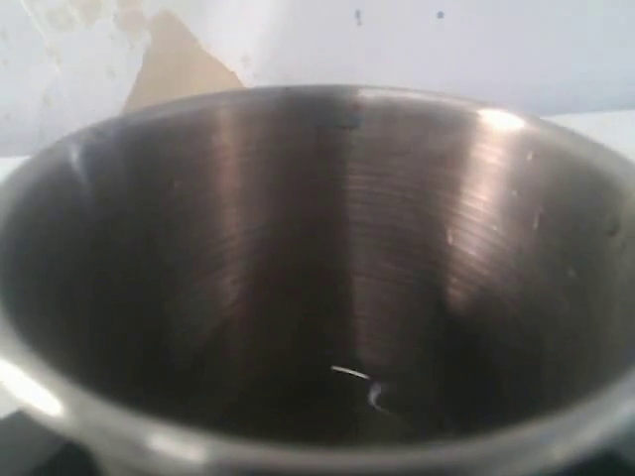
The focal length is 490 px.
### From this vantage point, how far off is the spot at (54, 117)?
Approx. 386 millimeters.

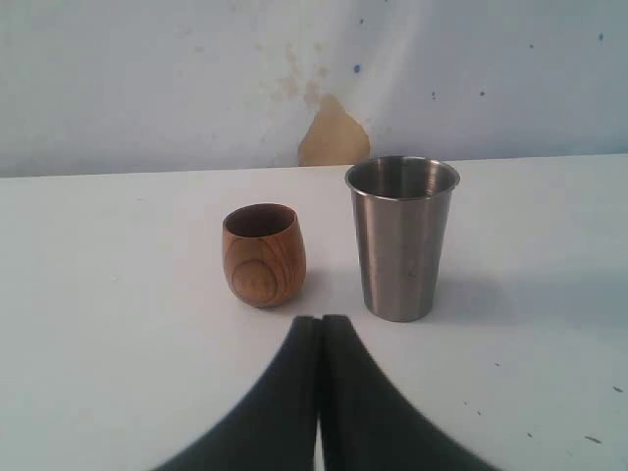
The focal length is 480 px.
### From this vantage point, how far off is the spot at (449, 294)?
Approx. 424 millimeters.

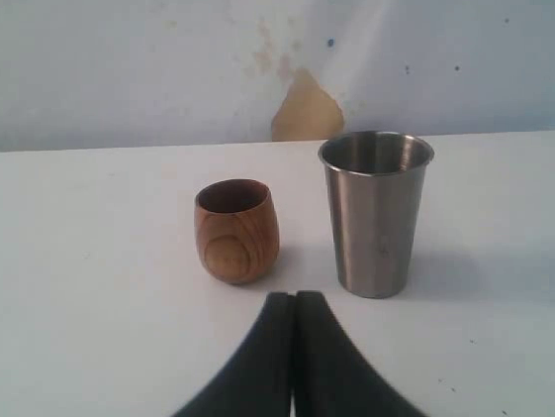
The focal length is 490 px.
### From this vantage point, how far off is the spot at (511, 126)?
Approx. 703 millimeters.

